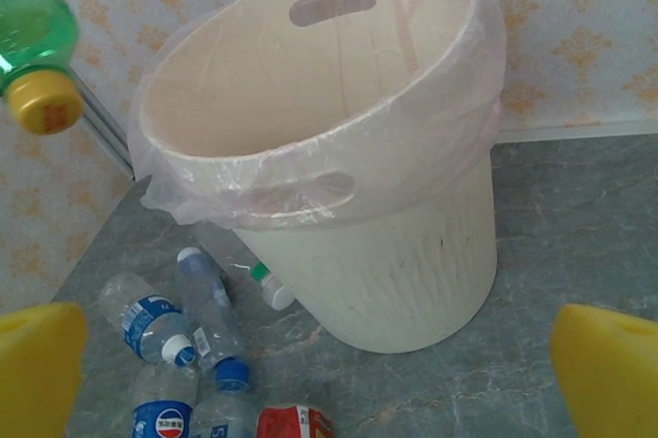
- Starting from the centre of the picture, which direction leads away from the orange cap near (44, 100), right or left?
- Right.
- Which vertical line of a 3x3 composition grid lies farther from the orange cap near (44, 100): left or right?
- Right.
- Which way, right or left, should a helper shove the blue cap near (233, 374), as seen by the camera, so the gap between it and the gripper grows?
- Left.
